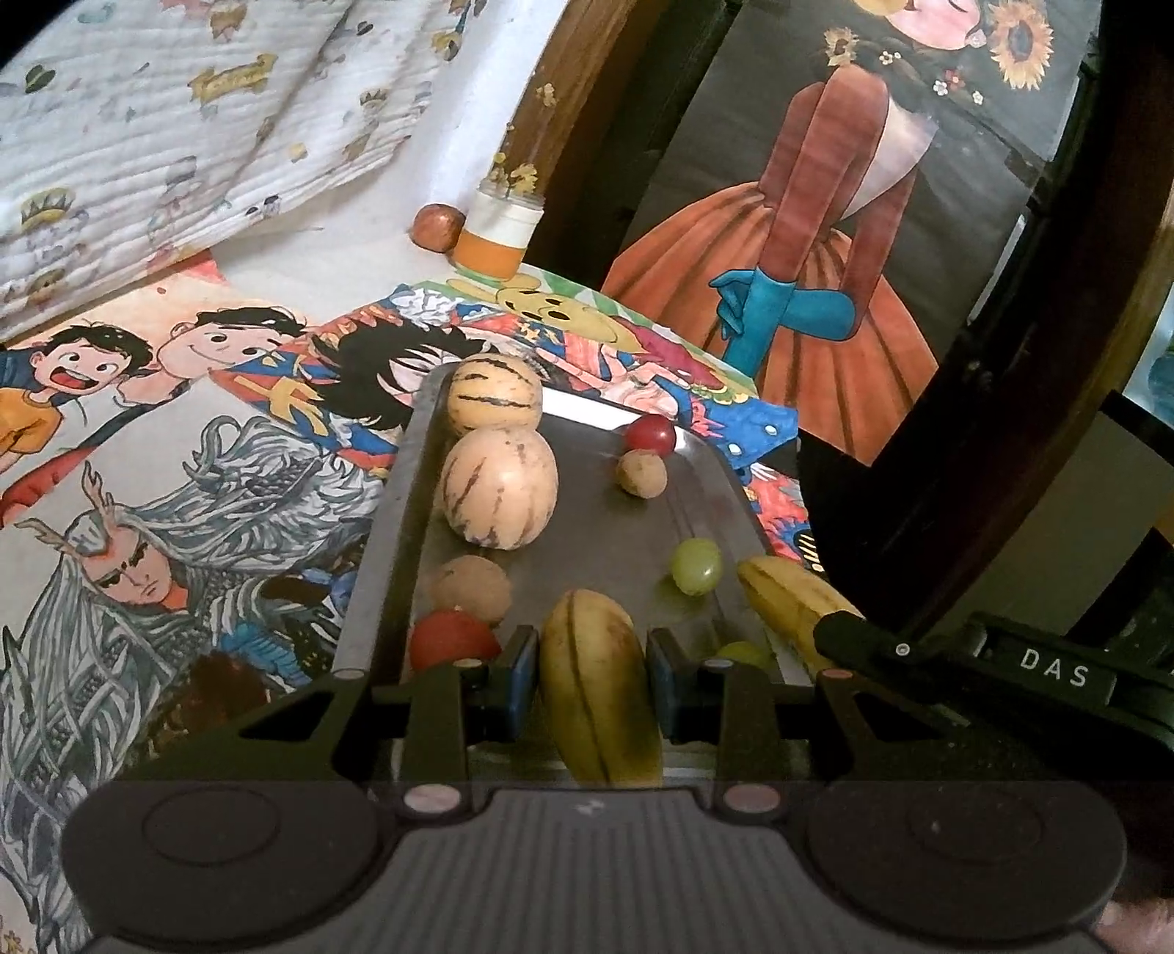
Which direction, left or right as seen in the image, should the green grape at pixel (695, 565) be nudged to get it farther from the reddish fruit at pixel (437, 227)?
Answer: right
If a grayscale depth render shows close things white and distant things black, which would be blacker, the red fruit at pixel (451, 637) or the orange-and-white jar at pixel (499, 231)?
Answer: the orange-and-white jar
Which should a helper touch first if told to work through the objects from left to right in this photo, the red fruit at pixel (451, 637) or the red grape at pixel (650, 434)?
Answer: the red fruit
